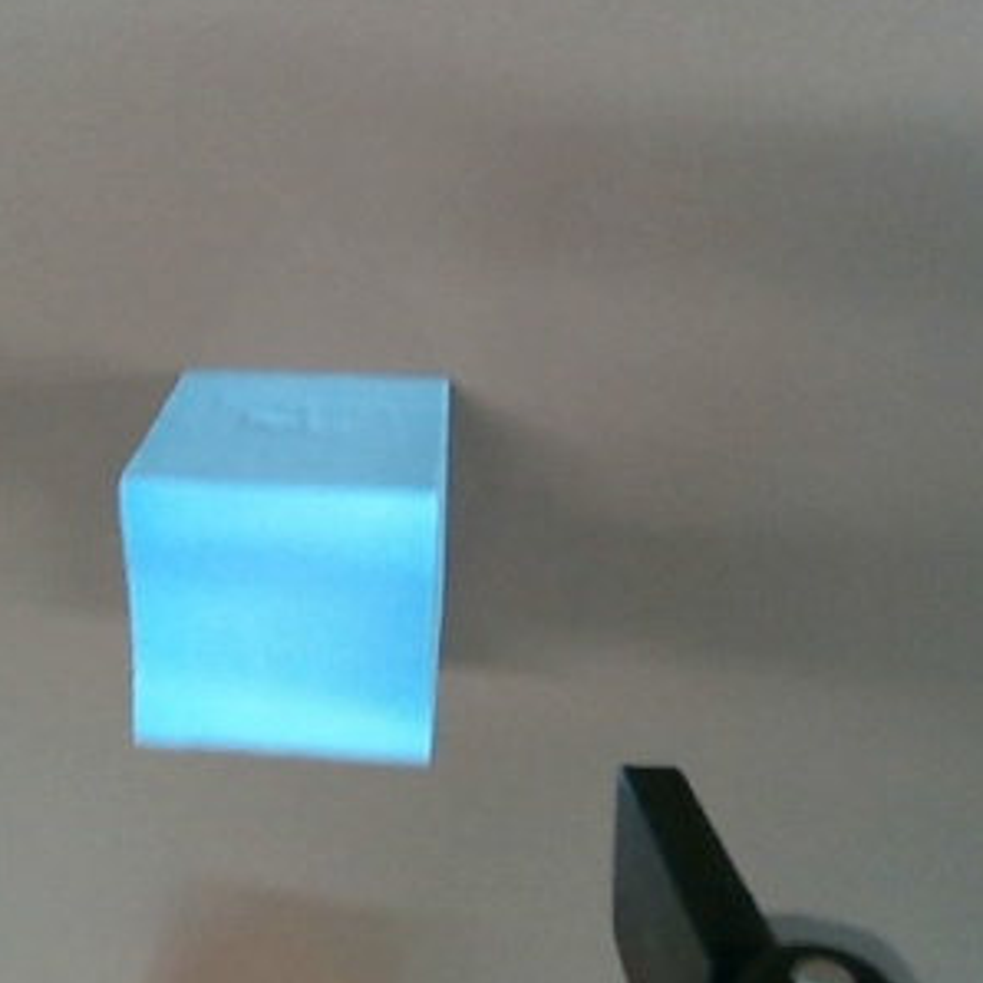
viewer distance to the blue block: 24 cm
the blue block_width: 6 cm
